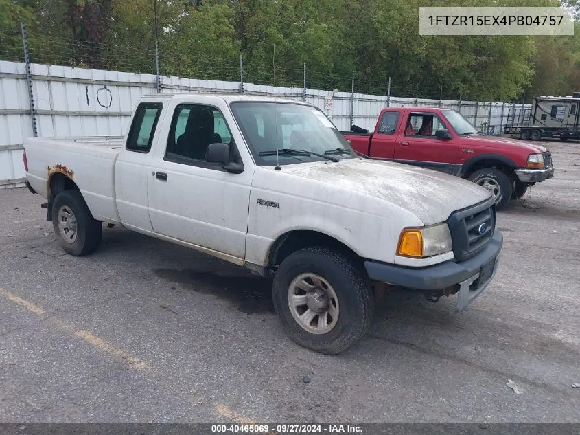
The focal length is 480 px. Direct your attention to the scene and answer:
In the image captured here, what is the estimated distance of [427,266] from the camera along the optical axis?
332 centimetres

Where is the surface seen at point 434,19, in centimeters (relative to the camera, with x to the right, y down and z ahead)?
(827, -1129, 2750)

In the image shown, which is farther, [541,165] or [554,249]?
[541,165]

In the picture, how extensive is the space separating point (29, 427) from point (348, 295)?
85.6 inches

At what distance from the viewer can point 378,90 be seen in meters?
27.3

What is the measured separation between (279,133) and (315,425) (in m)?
2.51

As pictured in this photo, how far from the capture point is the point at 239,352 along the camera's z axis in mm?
3760

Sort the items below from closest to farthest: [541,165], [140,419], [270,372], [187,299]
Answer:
[140,419] → [270,372] → [187,299] → [541,165]

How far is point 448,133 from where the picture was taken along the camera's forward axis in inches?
368

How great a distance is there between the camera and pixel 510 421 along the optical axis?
9.88 ft

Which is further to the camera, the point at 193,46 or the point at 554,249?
the point at 193,46

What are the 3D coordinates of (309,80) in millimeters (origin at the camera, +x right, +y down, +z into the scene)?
(912, -6261, 22078)

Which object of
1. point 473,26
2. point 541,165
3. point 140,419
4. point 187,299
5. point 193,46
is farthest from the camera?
point 473,26

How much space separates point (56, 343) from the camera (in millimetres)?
3840

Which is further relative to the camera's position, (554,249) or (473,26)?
(473,26)

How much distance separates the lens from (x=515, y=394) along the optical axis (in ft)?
10.9

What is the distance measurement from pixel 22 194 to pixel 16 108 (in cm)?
176

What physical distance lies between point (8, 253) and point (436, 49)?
1074 inches

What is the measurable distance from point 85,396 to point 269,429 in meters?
1.26

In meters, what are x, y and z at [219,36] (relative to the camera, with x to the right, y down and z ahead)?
(-3.21, -8.32, 22.11)

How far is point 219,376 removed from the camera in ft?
11.2

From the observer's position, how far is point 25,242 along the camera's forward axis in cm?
648

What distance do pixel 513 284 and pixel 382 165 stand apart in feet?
7.12
